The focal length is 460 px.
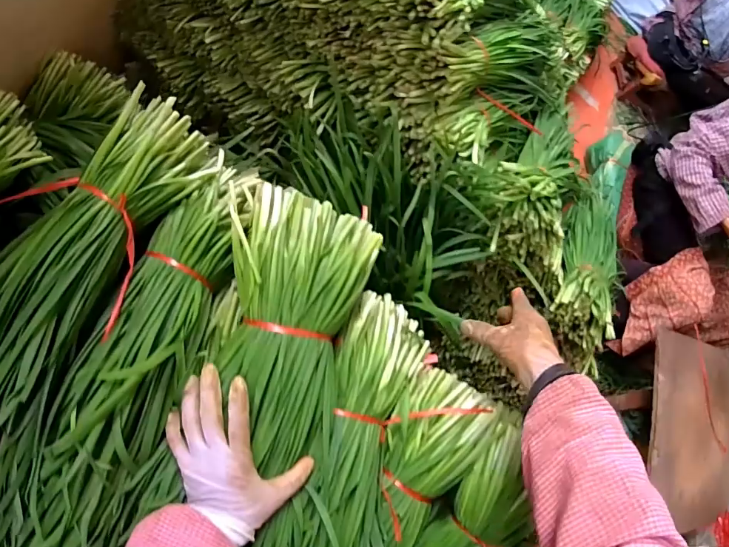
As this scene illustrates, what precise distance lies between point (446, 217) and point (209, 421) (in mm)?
408

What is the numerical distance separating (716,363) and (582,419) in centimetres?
85.2

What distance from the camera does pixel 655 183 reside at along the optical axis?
41.39 inches

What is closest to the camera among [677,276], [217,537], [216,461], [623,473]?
[623,473]

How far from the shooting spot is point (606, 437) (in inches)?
12.00

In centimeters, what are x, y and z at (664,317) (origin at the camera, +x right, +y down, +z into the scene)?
(70.5, 9.9, 89.6)

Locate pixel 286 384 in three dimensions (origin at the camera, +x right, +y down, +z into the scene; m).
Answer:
(-0.070, 0.098, 0.390)

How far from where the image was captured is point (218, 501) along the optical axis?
35.9cm

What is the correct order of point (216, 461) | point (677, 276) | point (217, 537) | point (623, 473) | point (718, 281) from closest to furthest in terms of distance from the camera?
point (623, 473) → point (217, 537) → point (216, 461) → point (677, 276) → point (718, 281)

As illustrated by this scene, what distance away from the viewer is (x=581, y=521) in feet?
0.854

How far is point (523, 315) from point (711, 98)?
1.773m

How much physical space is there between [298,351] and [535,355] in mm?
216

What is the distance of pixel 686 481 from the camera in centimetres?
72.2

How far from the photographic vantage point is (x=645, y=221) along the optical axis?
1038 mm

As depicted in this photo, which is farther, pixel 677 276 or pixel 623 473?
pixel 677 276

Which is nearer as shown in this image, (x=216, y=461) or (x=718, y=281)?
(x=216, y=461)

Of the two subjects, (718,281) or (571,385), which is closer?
(571,385)

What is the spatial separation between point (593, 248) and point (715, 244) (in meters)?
0.617

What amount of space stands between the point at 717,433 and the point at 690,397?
7.31 inches

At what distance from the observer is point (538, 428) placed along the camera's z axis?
339 mm

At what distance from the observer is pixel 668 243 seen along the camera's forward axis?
954 millimetres

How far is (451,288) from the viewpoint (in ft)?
2.580

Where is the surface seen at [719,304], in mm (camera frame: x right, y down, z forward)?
(949, 76, 939)
